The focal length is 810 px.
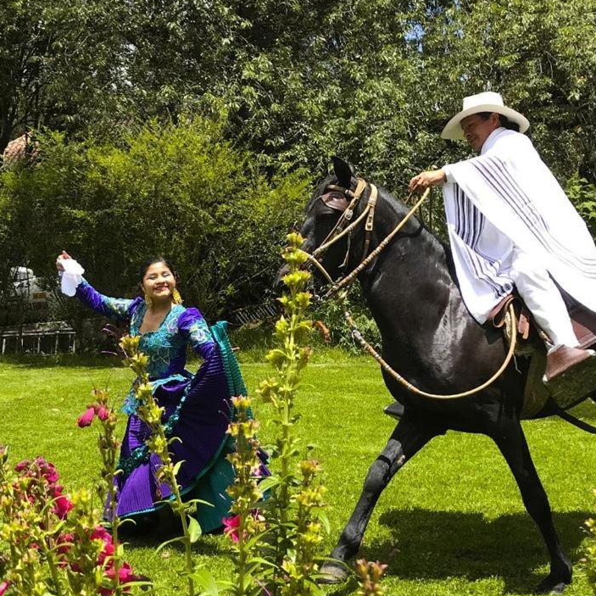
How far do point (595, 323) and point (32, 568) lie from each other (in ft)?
11.9

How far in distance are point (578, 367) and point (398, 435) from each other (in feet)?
3.50

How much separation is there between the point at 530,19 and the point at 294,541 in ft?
56.2

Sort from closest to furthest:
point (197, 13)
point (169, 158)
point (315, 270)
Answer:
point (315, 270)
point (169, 158)
point (197, 13)

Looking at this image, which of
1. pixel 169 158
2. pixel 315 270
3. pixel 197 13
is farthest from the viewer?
pixel 197 13

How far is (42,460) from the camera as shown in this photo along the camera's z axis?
2106 mm

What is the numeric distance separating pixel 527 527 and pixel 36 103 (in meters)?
22.3

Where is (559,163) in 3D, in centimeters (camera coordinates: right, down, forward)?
(594, -306, 1829)

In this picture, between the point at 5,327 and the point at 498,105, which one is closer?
the point at 498,105

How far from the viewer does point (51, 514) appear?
6.16ft

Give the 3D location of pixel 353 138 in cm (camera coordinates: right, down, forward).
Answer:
(125, -355, 1815)

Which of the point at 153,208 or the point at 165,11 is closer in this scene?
the point at 153,208

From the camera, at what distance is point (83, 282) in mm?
5733

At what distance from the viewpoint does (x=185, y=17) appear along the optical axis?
62.0ft

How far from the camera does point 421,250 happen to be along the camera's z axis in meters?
4.56

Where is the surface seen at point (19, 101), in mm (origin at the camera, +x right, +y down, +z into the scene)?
(-8091, -5718, 24131)

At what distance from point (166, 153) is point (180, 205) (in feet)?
3.38

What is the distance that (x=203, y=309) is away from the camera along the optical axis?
53.7 feet

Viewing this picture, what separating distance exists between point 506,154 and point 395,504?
299 centimetres

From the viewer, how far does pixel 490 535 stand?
17.9 ft

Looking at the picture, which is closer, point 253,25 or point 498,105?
point 498,105

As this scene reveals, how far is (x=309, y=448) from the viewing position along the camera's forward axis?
191cm

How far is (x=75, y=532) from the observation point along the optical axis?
1574 mm
